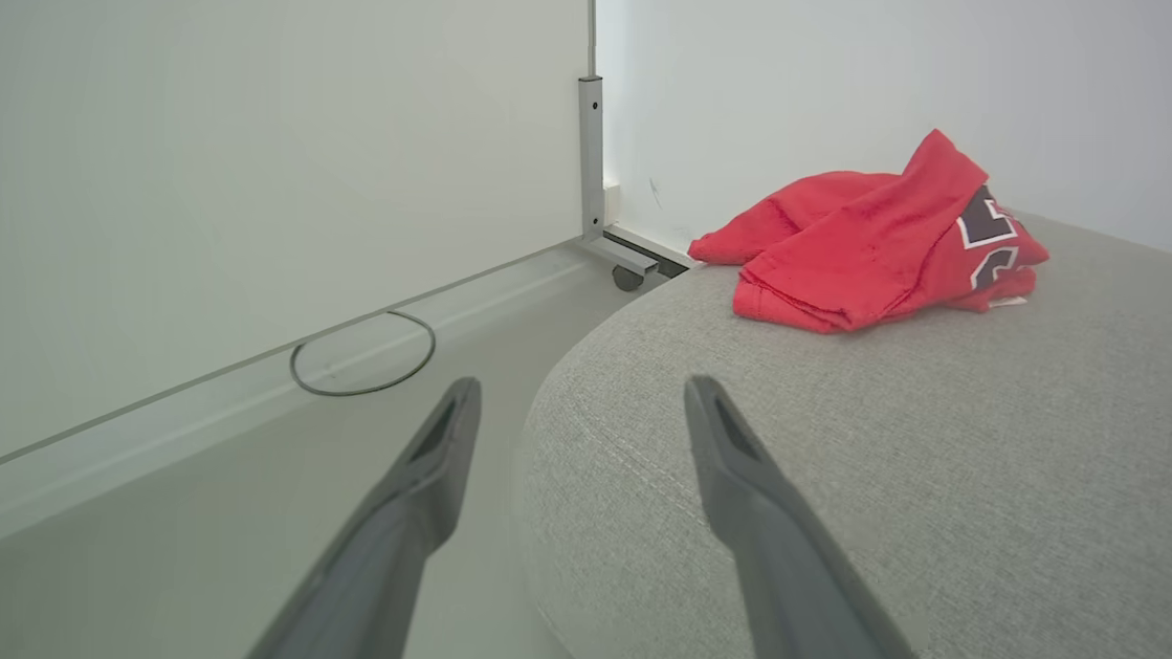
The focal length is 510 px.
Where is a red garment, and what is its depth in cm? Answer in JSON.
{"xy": [862, 247], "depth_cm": 32.5}
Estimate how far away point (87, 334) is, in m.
0.573
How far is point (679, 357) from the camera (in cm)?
30.9
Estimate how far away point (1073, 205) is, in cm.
54.6
